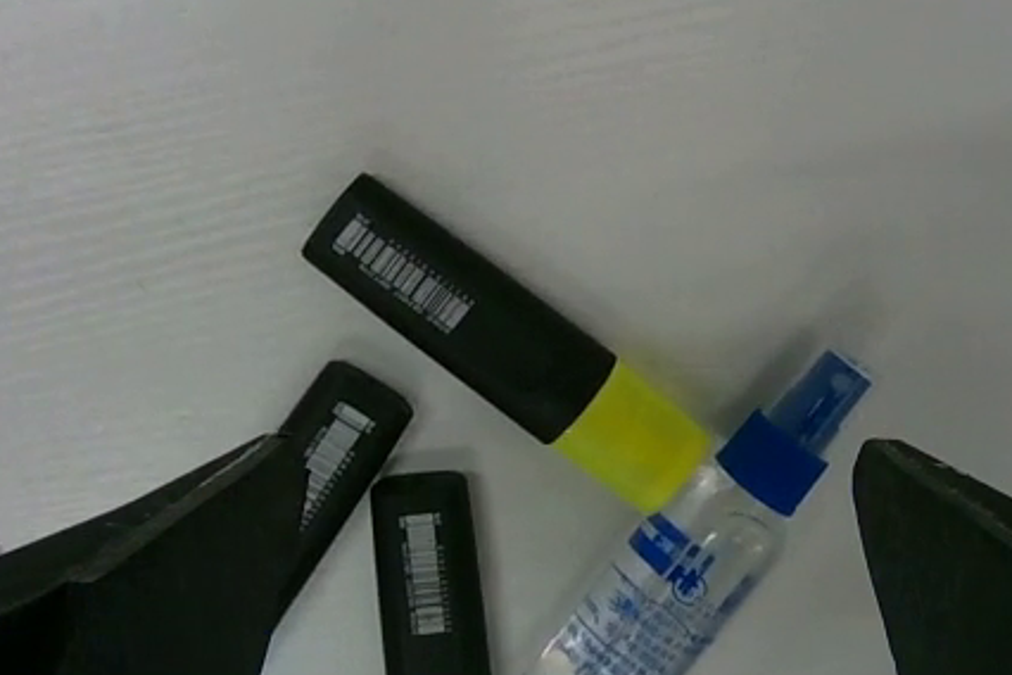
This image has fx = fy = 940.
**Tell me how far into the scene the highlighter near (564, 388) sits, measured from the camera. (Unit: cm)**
21.3 cm from the camera.

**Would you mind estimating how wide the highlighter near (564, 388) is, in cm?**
Just about 2.5 cm.

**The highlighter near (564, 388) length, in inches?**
Estimated 4.0 in.

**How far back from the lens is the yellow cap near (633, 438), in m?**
Around 0.219 m.

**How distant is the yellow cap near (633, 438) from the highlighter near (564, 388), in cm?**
Estimated: 2.1 cm.

